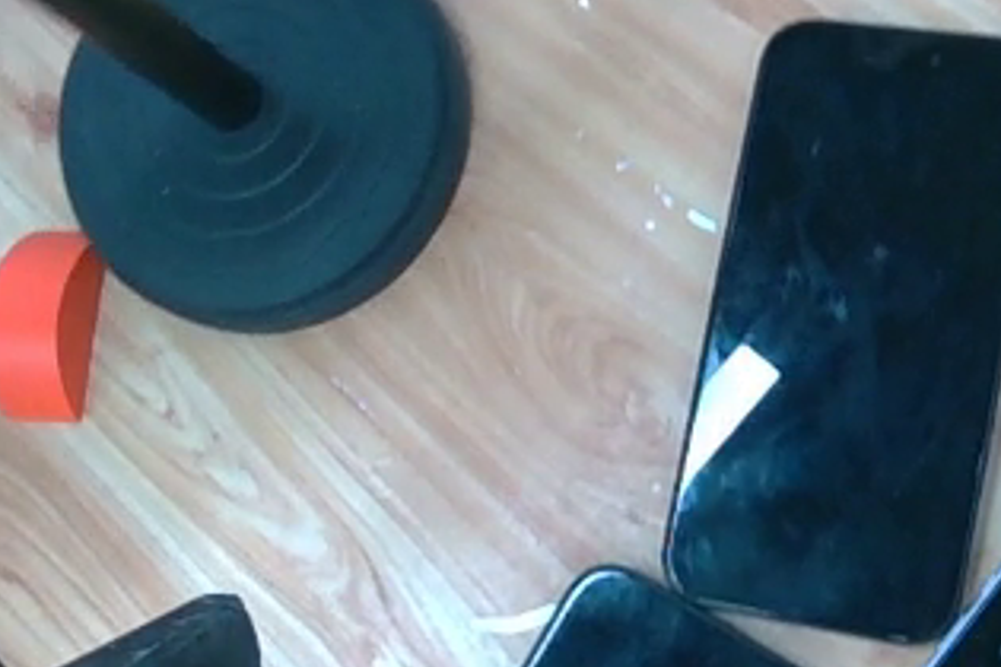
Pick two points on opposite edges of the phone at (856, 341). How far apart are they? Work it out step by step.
Real span ~ 14.5 cm
Edges: (804, 621), (915, 31)
Span in pixels = sqrt((915 - 804)**2 + (621 - 31)**2) = 600 px
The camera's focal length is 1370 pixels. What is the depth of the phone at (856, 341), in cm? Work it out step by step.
Distance from the camera = focal length * real span / span in pixels = 1370 * 14.5 / 600 = 33.1 cm
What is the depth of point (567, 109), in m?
0.357
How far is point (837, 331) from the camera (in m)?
0.325
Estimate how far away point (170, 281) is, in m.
0.356
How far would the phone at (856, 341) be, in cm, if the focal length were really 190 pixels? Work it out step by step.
Distance from the camera = focal length * real span / span in pixels = 190 * 14.5 / 600 = 4.6 cm
